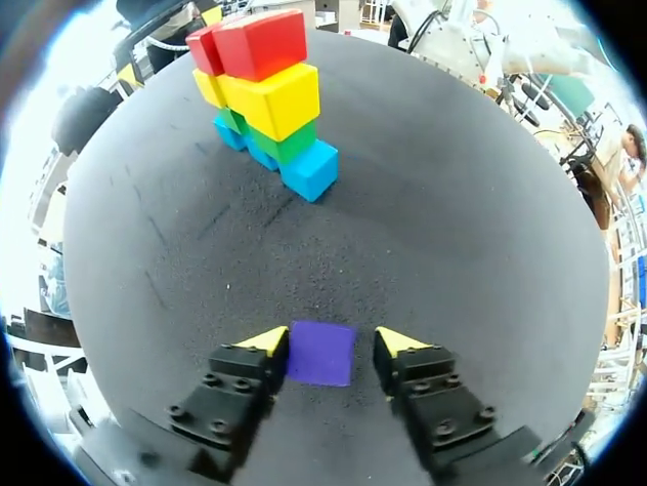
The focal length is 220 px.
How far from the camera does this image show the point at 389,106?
19.3cm

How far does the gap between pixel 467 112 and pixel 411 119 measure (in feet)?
0.347

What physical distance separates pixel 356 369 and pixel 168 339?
0.141m

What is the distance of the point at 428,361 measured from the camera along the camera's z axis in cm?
6.6

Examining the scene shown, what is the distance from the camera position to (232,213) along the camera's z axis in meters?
0.154

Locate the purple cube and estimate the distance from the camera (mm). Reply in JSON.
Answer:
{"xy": [321, 352], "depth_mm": 95}

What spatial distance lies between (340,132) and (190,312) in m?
0.193

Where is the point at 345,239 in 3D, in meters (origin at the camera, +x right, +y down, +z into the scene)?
(0.015, -0.002, 0.144)

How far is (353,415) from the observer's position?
0.106 meters

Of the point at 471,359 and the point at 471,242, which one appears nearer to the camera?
the point at 471,359

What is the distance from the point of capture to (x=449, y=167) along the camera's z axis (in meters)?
0.164

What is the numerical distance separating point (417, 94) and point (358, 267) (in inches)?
9.07

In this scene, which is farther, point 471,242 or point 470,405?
point 471,242

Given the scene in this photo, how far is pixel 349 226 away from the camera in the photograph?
147 mm

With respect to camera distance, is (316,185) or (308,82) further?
(316,185)

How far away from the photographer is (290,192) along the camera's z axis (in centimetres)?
15.8

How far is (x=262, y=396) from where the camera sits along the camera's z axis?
0.061m

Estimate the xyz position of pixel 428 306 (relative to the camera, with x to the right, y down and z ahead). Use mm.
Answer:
(70, 42, 127)
